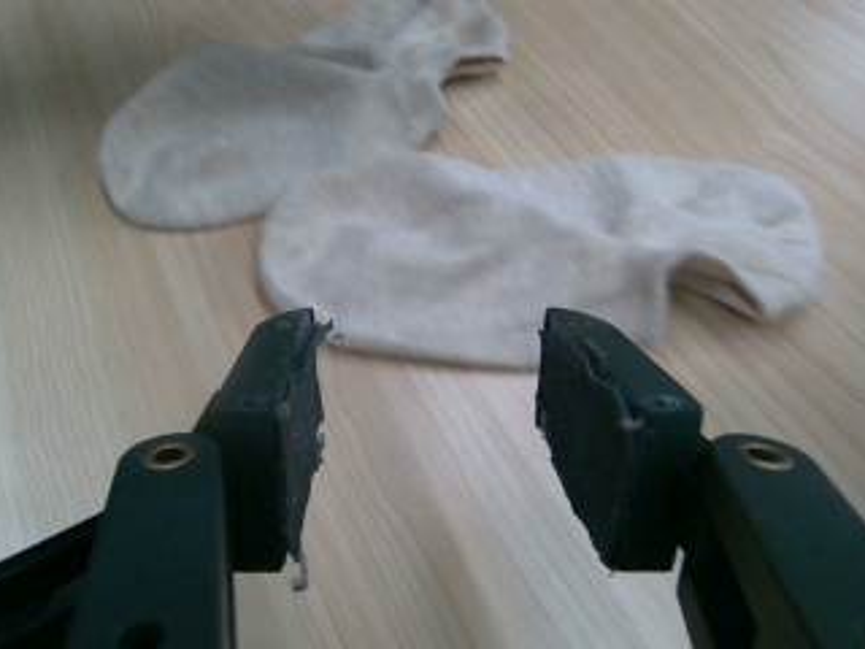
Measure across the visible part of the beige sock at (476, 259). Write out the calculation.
True size ~ 19.0 cm
Edges: (260, 257), (820, 263)
Size in the image = sqrt((820 - 260)**2 + (263 - 257)**2) = 560 px
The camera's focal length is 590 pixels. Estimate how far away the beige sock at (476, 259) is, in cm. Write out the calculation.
Distance = focal length * true size / size in the image = 590 * 19.0 / 560 = 20.0 cm
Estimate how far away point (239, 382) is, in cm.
7.9
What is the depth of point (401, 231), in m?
0.208
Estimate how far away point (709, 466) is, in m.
0.068
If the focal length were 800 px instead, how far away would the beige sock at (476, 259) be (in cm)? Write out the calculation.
Distance = focal length * true size / size in the image = 800 * 19.0 / 560 = 27.1 cm
